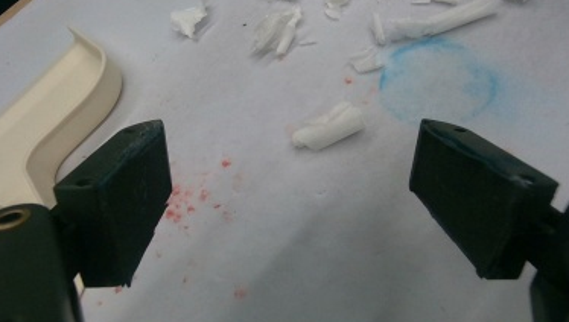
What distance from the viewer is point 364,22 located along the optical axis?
173mm

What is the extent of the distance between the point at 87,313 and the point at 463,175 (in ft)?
0.494

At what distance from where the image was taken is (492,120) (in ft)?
0.417

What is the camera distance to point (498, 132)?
0.124 m

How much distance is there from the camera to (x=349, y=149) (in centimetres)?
13.9

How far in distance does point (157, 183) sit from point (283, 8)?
146 millimetres

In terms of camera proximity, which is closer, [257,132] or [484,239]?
[484,239]

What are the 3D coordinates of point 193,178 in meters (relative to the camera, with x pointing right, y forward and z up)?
(-0.043, 0.155, -0.008)

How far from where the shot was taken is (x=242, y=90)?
0.174 meters

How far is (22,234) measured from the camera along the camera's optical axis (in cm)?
6.2

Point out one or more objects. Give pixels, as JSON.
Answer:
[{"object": "blue ring stain", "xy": [438, 76]}]

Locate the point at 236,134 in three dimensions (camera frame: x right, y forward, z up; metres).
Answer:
(-0.023, 0.160, 0.013)

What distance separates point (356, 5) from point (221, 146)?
107 mm

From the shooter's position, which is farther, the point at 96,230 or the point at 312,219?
the point at 312,219

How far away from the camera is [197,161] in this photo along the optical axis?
159mm

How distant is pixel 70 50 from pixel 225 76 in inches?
5.60

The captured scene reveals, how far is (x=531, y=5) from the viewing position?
14.7 cm

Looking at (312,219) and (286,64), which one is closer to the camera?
(312,219)
